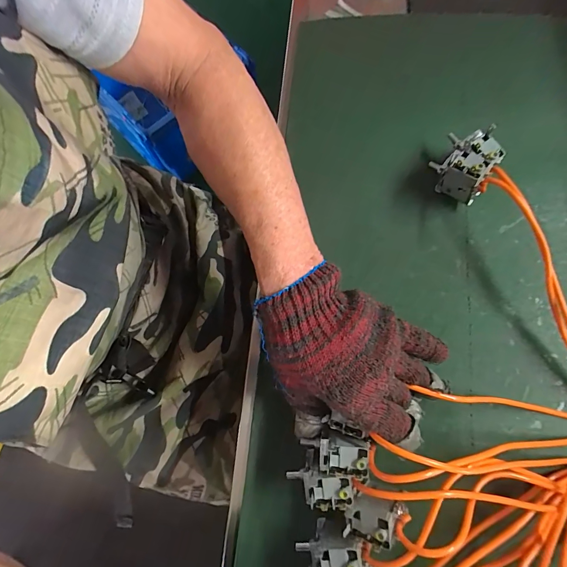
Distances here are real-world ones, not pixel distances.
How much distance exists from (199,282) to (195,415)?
0.151m

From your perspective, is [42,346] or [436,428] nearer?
[42,346]

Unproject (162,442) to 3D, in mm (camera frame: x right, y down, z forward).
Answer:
(-137, 179, 379)

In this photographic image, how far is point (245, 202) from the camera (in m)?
0.265

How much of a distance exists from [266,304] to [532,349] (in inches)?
10.57

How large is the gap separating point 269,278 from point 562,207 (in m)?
0.351

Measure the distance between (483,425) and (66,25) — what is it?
436mm

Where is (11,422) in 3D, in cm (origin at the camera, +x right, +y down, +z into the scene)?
(-15.8, 8.1, 19.6)

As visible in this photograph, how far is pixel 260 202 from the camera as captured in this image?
0.859ft

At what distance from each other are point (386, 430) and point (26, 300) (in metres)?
0.256

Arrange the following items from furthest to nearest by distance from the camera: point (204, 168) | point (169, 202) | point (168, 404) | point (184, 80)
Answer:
1. point (169, 202)
2. point (168, 404)
3. point (204, 168)
4. point (184, 80)

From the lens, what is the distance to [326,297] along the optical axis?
0.261m

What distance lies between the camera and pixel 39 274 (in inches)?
8.17

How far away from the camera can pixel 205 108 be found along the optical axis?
10.33 inches

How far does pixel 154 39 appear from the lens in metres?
0.226

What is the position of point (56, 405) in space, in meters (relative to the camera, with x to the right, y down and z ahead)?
(-0.154, 0.083, 0.228)

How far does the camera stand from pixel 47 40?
19.5 cm

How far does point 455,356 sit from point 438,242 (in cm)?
11.9

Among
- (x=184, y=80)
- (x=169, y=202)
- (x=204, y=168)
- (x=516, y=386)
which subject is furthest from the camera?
(x=169, y=202)

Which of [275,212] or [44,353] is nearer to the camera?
[44,353]

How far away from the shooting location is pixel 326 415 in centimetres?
28.1

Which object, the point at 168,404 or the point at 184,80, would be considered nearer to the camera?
the point at 184,80

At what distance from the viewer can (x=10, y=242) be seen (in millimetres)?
163
